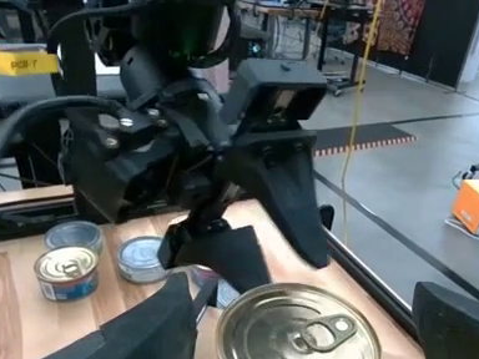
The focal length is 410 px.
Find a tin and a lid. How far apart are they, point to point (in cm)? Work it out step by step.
Tin: pixel (65, 267), depth ≈ 57.5 cm
Lid: pixel (298, 349), depth ≈ 18.8 cm
Offset across the image ≈ 30.9 cm
Depth offset = 57.5 - 18.8 = 38.7 cm
Distance = sqrt(offset across the image^2 + depth offset^2) = sqrt(30.9^2 + 38.7^2) = 49.5 cm
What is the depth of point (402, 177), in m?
3.197
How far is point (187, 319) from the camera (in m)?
0.101
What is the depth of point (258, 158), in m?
0.228
